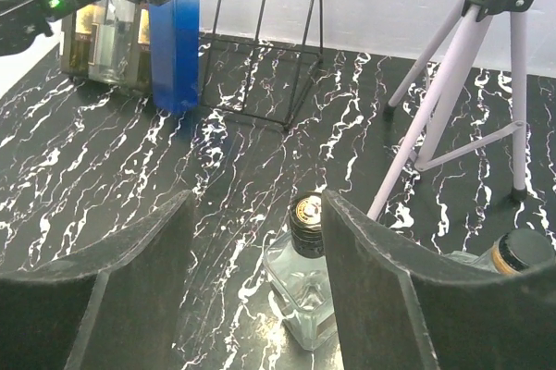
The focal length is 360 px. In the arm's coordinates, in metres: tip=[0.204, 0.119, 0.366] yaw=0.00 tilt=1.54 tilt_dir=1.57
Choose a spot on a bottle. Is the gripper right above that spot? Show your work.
Bottle: pixel (293, 259)
Going straight down, the gripper lands at: (294, 355)
Offset right in the picture ≈ 0.010 m
Offset up in the picture ≈ 0.033 m
Picture right, in the arm's axes = (cos(yaw), sin(yaw)) = (cos(0.00), sin(0.00)) = (1.000, 0.000)
Picture up, in the arm's axes = (-sin(yaw), cos(yaw)) = (0.000, 1.000)
Move = offset right * picture right + offset up * picture up = 0.010 * (1.000, 0.000) + 0.033 * (0.000, 1.000) = (0.010, 0.033) m
New position = tip + move = (0.204, 0.119) + (0.010, 0.033) = (0.214, 0.152) m
Distance to move = sqrt(0.010^2 + 0.033^2) = 0.034 m
Lined up (within 0.02 m)? 0.034 >= 0.02, so no
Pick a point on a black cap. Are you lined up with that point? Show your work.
Black cap: pixel (303, 210)
Going straight down, the gripper lands at: (294, 355)
Offset right in the picture ≈ 0.020 m
Offset up in the picture ≈ 0.037 m
Picture right, in the arm's axes = (cos(yaw), sin(yaw)) = (cos(0.00), sin(0.00)) = (1.000, 0.000)
Picture up, in the arm's axes = (-sin(yaw), cos(yaw)) = (0.000, 1.000)
Move = offset right * picture right + offset up * picture up = 0.020 * (1.000, 0.000) + 0.037 * (0.000, 1.000) = (0.020, 0.037) m
New position = tip + move = (0.204, 0.119) + (0.020, 0.037) = (0.224, 0.156) m
Distance to move = sqrt(0.020^2 + 0.037^2) = 0.042 m
Lined up (within 0.02 m)? 0.042 >= 0.02, so no
